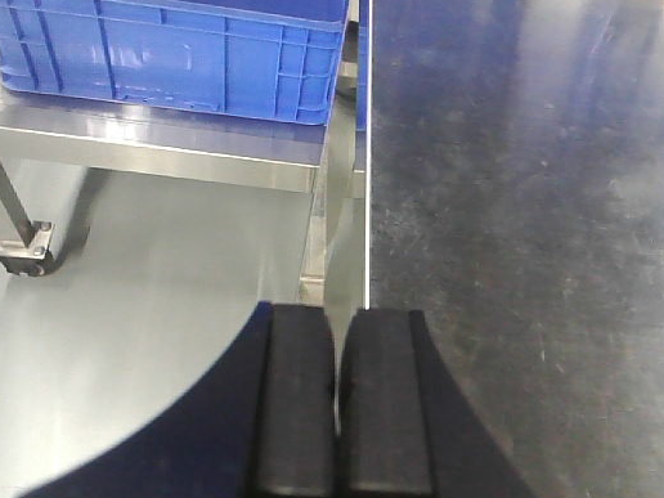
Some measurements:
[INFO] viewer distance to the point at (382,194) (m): 0.274
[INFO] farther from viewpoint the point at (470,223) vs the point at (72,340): point at (72,340)
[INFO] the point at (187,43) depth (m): 0.718
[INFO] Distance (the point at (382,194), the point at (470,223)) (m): 0.039
